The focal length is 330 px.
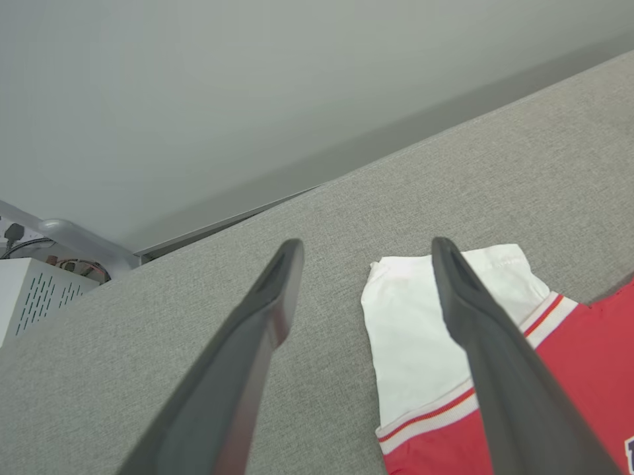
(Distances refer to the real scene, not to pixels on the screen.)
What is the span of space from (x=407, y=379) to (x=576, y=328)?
11.8 cm

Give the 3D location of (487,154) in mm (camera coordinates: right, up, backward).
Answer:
(148, 72, -264)

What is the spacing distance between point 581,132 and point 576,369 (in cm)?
20.0

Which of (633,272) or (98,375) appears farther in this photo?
(98,375)

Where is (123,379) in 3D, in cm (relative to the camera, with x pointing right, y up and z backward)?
(-13.5, -10.0, -24.0)

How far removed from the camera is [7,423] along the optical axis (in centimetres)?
25.0

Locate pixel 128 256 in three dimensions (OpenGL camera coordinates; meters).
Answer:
(-0.319, -0.033, -0.583)

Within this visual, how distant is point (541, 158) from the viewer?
25.1cm

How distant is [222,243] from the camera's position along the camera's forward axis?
0.287 metres

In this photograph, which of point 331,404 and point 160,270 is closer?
point 331,404

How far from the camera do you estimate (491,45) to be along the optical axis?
374mm

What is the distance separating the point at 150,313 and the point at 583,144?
0.379 metres

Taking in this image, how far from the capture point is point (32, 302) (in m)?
0.552

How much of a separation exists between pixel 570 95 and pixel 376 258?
0.250m

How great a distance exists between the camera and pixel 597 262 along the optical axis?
0.207 m

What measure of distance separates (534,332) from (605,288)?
0.063 metres

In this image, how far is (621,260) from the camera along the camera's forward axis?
8.04 inches

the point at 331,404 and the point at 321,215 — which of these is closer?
the point at 331,404

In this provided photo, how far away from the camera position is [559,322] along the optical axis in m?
0.197

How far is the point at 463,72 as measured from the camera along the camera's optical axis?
399mm

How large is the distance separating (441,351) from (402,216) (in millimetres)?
101
